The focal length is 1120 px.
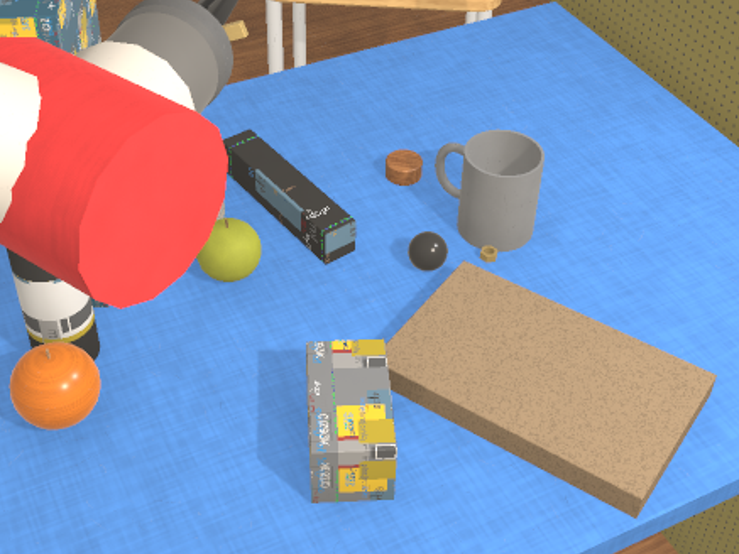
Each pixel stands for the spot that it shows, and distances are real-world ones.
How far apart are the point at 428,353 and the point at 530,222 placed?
8.45 inches

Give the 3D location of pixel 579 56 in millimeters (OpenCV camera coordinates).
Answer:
(268, -282, 1429)

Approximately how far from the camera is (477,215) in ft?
3.70

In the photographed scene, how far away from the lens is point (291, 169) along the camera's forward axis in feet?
3.85

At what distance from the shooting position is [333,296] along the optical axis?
43.21 inches

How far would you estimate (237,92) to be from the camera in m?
1.35

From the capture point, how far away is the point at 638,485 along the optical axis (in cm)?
90.8

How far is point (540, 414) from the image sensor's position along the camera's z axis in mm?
959

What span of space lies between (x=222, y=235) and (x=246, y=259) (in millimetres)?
32

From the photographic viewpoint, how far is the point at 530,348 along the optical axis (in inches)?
39.96

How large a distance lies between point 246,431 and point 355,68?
1.921 ft

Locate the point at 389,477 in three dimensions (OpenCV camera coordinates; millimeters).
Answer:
(16, 160, 903)

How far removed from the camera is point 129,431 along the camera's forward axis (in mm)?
970

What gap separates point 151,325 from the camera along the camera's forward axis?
1.06 metres

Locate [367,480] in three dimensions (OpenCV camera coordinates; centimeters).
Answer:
(-0.1, 16.3, 90.4)
